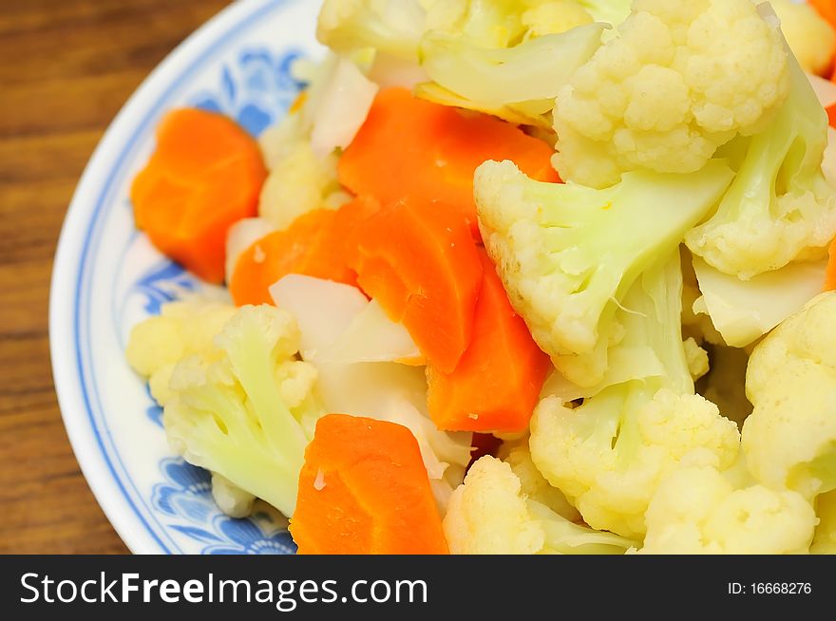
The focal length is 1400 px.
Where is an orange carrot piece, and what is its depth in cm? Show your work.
Position in the image: (433, 153)
Edge pixels: (346, 149), (551, 155)
Apparent size = sqrt((551 - 346)^2 + (155 - 149)^2) = 205 px
Actual size ≈ 4.8 cm
Depth = focal length * actual size / apparent size = 1400 * 4.8 / 205 = 32.8 cm
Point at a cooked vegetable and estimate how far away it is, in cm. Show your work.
Position in the image: (633, 422)
Edge pixels: (590, 524), (678, 259)
Apparent size = sqrt((678 - 590)^2 + (524 - 259)^2) = 279 px
Actual size ≈ 5.8 cm
Depth = focal length * actual size / apparent size = 1400 * 5.8 / 279 = 29.1 cm
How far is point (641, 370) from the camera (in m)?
0.291
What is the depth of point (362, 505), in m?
0.291
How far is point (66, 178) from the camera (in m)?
0.438
